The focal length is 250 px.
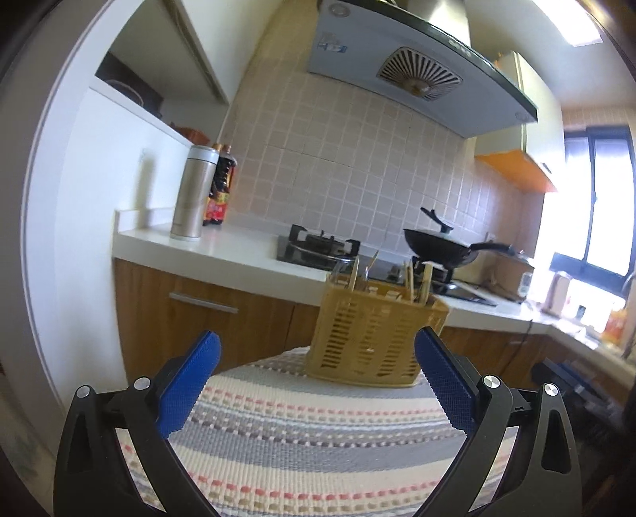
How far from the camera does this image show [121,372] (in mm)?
420

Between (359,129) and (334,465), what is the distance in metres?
1.11

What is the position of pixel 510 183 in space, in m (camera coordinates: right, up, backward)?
(1.212, 0.502, -1.123)

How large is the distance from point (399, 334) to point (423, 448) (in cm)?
16.1

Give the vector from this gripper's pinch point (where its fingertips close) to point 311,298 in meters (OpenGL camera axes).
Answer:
(-0.012, -0.028, -0.312)

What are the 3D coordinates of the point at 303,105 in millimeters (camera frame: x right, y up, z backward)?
(-60, 672, -886)

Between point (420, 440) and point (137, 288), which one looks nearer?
point (420, 440)

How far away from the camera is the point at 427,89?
2.363 feet

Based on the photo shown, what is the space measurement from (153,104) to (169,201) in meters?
0.56

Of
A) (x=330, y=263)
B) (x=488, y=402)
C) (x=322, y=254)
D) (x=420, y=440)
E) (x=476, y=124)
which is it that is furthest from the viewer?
(x=476, y=124)

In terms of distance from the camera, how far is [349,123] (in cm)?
93.3

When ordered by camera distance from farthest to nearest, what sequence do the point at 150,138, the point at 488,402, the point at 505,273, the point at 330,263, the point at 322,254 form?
the point at 505,273
the point at 322,254
the point at 330,263
the point at 150,138
the point at 488,402

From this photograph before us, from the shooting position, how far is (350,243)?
31.14 inches

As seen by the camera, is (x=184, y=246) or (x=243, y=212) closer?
(x=184, y=246)

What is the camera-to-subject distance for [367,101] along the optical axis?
36.07 inches

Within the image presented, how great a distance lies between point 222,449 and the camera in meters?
0.17

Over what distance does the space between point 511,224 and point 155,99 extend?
6.672ft

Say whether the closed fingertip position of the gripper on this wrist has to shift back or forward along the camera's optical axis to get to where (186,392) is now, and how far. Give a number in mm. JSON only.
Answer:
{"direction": "back", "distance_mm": 56}

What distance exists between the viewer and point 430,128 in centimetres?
98.3

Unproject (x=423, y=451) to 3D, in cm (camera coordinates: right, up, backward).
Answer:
(12.6, -22.5, -20.7)

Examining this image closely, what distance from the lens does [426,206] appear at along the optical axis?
1.07 m

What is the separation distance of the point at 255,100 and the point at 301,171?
0.39 metres

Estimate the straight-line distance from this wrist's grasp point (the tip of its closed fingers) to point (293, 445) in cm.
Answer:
17.4

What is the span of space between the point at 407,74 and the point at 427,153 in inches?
16.33

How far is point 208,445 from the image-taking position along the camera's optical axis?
172mm

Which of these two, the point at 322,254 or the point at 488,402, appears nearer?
the point at 488,402

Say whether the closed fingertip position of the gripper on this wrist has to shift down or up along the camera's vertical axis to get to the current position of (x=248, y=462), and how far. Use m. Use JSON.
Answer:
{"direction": "down", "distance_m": 0.154}
